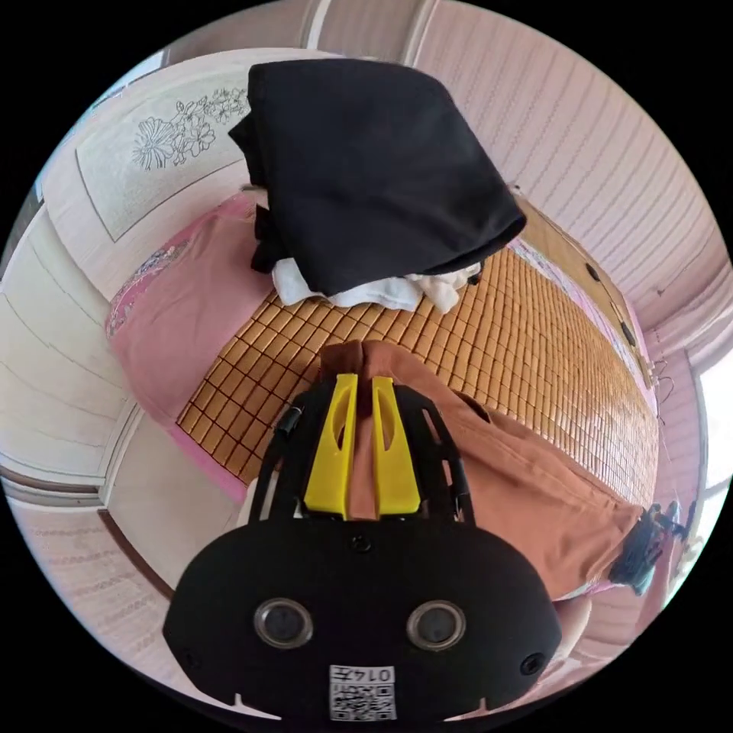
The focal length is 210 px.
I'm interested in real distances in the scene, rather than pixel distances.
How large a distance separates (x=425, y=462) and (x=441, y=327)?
1.013 feet

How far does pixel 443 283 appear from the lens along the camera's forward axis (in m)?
0.247

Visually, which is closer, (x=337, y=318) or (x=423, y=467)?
(x=423, y=467)

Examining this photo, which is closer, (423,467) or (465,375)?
(423,467)

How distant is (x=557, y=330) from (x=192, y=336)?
766mm

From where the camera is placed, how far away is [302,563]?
39mm

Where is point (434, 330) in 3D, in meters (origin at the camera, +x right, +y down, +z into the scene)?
(0.106, -0.072, 0.338)

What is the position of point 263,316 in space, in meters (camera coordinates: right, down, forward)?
(-0.162, -0.088, 0.297)

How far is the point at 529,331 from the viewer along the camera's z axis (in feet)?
1.296

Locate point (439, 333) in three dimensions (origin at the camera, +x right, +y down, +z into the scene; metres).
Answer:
(0.114, -0.067, 0.339)

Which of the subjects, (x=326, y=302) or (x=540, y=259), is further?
(x=540, y=259)

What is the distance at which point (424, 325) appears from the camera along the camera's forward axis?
34.0 cm

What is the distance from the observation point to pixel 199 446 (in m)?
0.222

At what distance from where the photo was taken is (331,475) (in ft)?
0.223

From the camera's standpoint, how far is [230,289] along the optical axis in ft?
0.828

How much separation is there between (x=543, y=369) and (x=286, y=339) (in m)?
0.493

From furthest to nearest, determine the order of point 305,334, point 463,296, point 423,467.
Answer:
1. point 463,296
2. point 305,334
3. point 423,467

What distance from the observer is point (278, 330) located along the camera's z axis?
0.293m

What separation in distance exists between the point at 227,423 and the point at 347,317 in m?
0.226

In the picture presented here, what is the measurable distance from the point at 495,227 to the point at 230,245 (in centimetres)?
34.3

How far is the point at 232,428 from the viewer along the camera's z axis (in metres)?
0.236

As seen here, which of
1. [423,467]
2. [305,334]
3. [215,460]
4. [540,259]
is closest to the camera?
[423,467]

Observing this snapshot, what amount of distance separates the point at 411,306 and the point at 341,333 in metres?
0.110
